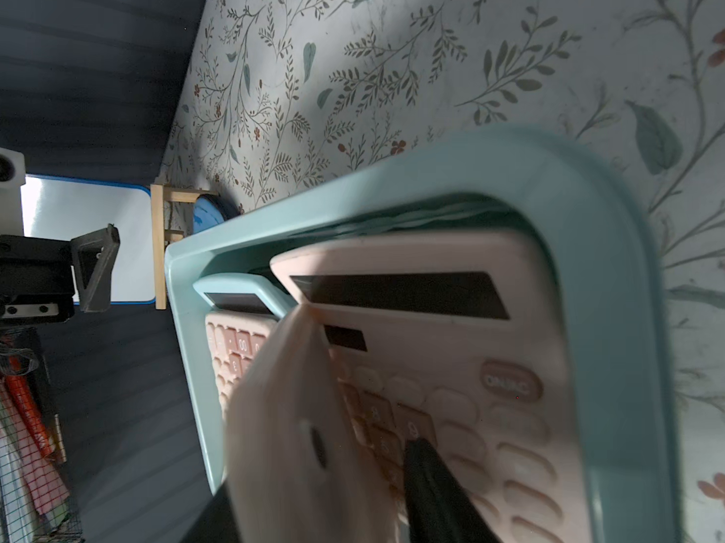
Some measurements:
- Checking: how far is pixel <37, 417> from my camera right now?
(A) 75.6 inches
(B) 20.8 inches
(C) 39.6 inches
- (B)
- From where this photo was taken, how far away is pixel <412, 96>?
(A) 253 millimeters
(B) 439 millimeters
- (A)
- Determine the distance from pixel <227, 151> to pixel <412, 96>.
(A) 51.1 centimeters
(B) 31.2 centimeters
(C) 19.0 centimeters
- (B)
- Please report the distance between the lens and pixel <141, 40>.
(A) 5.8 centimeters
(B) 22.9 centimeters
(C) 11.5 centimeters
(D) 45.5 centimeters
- (D)
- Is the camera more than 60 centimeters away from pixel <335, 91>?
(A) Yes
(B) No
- (B)
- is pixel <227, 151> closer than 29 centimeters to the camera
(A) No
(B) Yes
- (A)
